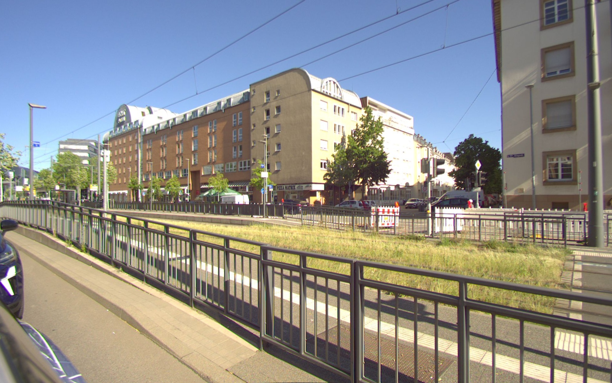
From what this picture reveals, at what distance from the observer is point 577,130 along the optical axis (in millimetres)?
18669

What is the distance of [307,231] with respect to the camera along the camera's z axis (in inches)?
547

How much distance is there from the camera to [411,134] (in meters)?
69.9

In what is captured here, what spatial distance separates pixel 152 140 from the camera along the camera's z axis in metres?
77.8

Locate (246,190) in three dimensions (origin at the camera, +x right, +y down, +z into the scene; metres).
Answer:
(-8.97, 0.00, 52.24)

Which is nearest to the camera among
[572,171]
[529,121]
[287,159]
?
[529,121]

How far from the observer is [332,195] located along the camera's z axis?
49.2 metres

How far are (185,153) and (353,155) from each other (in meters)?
39.4

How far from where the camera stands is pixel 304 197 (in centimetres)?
4526

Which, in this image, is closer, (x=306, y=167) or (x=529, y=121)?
(x=529, y=121)

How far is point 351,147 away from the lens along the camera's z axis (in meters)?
42.5

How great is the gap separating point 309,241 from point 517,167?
17.4 metres

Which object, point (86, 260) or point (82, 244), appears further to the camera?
point (82, 244)

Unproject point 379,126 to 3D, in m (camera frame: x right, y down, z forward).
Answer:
(11.15, -8.81, 45.09)

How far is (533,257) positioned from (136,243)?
983cm

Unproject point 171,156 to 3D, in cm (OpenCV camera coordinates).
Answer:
(-2883, -723, 7084)

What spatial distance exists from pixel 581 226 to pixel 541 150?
1027 centimetres

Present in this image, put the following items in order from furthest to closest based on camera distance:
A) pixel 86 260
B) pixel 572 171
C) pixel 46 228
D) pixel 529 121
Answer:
pixel 572 171 > pixel 529 121 > pixel 46 228 > pixel 86 260

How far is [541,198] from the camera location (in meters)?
19.8

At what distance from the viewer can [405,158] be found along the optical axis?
223 ft

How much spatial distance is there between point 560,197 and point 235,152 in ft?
160

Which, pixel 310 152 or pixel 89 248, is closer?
pixel 89 248

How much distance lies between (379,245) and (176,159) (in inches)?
2656
